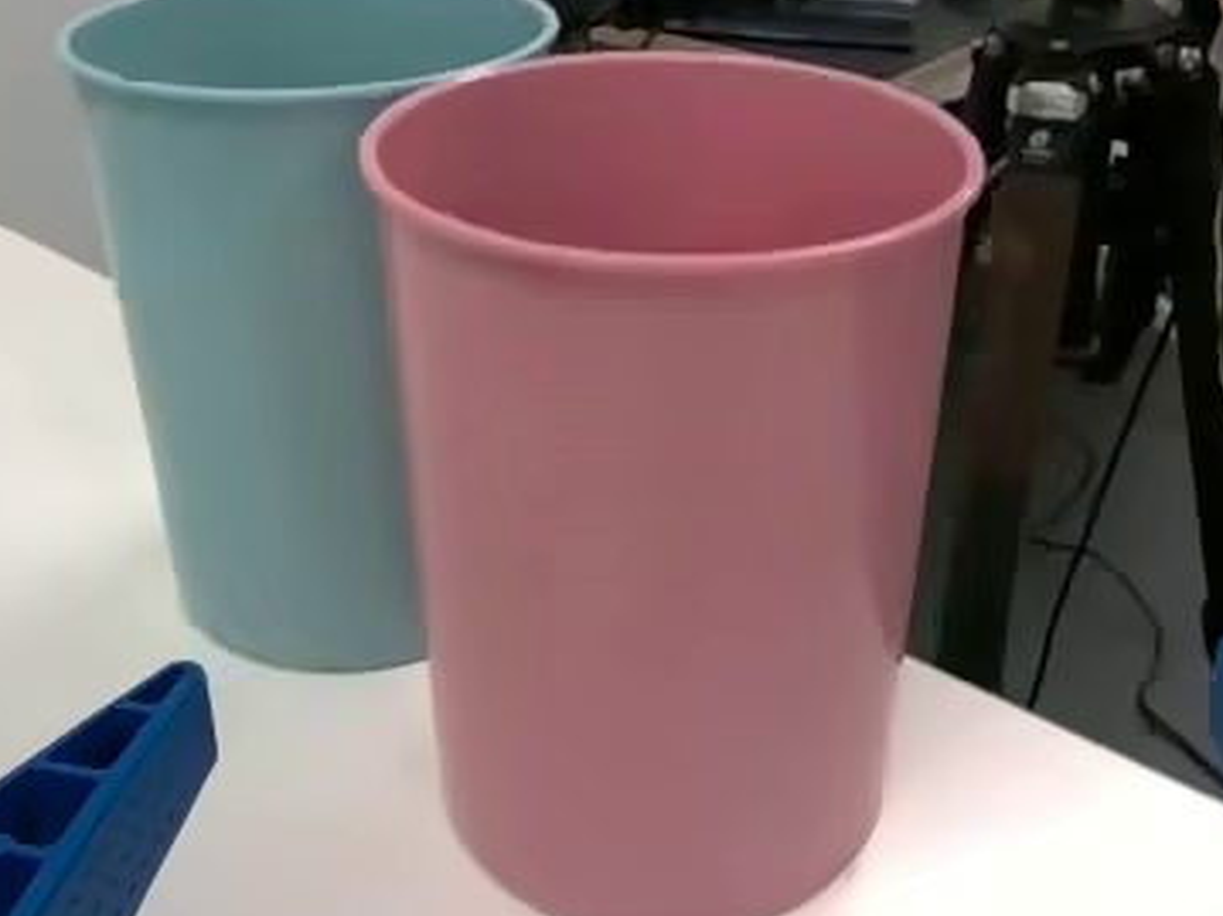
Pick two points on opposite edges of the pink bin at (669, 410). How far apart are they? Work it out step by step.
Real size ≈ 13.7 cm
Opposite edges: (413, 495), (924, 495)
Size in the image = 924 - 413 = 511 px
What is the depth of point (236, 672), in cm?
48.6
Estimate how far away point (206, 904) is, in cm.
39.5
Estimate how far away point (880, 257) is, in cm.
29.9
